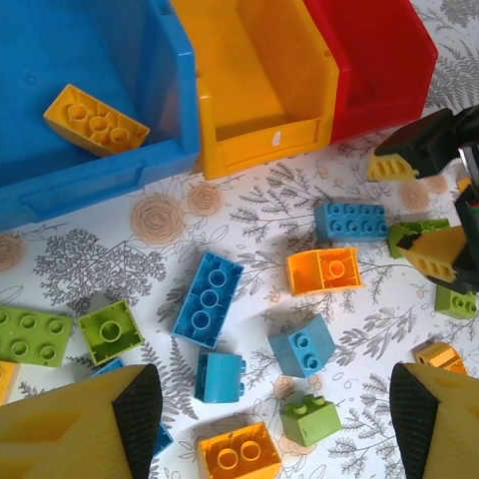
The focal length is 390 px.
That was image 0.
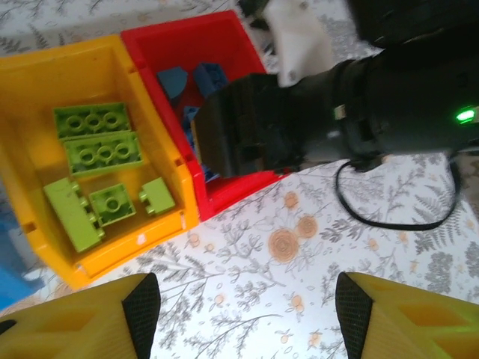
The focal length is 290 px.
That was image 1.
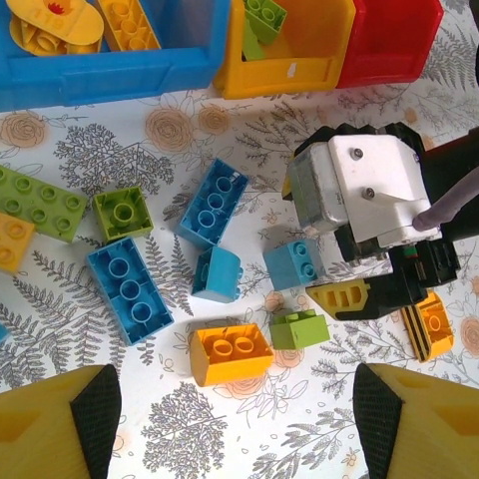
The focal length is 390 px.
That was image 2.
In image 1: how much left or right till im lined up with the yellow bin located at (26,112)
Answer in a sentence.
The lateral move that lines the hand up with the yellow bin located at (26,112) is 20.0 centimeters to the left.
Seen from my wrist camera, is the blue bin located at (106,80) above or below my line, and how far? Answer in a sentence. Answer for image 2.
From the hand camera's perspective, the blue bin located at (106,80) is offset from the gripper centerline by 5.6 centimeters up.
